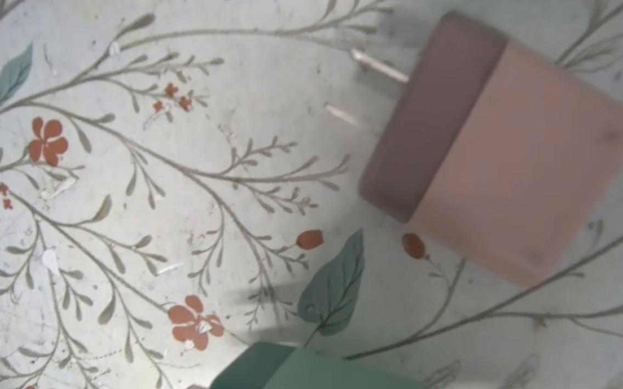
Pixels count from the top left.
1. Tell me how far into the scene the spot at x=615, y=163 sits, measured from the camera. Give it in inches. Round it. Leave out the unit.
3
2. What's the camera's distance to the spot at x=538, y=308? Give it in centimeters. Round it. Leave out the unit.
10
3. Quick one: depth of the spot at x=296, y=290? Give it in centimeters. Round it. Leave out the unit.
11
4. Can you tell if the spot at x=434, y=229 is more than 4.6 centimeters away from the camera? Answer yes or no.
Yes.
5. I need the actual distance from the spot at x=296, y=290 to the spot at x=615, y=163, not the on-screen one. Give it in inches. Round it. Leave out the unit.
3
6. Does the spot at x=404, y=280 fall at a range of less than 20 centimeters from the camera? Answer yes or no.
Yes.
